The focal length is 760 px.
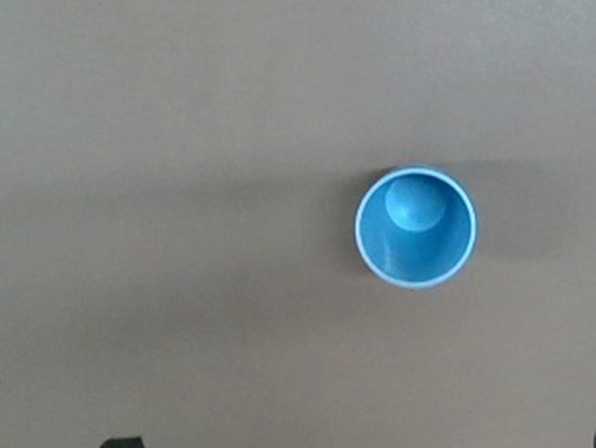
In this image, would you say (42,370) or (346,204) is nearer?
(346,204)

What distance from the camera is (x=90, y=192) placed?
2.066 ft

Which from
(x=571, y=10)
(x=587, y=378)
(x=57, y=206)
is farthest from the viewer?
(x=57, y=206)

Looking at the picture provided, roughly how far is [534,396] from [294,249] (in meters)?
0.228

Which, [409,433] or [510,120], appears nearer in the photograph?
[510,120]

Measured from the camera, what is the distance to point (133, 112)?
0.610 m

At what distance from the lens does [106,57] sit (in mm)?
603

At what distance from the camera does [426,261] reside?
0.525m

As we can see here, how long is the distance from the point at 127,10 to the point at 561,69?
33.3cm

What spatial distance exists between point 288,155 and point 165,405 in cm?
23.4

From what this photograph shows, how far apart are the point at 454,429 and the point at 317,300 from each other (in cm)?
15.5

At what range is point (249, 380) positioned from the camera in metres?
0.642

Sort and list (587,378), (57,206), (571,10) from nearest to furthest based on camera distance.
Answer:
(571,10) < (587,378) < (57,206)

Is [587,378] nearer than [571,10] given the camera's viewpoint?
No

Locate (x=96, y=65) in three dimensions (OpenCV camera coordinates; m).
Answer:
(-0.153, -0.123, 0.606)

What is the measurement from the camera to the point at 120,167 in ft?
2.038

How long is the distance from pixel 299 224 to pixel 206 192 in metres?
0.078

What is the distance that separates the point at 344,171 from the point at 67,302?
0.823 feet

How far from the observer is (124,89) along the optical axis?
60.7 cm

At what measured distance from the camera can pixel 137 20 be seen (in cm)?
59.3

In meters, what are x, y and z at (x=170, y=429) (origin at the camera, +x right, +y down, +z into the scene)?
(-0.102, 0.169, 0.663)

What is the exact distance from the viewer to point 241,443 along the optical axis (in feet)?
2.148

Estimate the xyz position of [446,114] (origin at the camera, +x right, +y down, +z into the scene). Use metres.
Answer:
(0.114, -0.084, 0.568)
